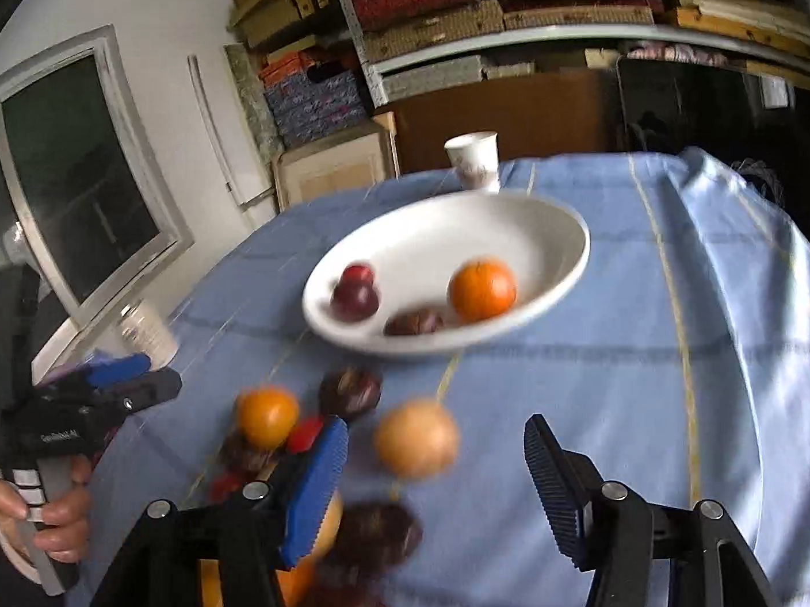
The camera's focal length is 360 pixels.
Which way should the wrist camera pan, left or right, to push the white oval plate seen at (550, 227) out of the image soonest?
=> left
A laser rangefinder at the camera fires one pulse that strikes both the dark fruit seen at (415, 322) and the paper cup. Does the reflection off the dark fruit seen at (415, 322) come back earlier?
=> yes
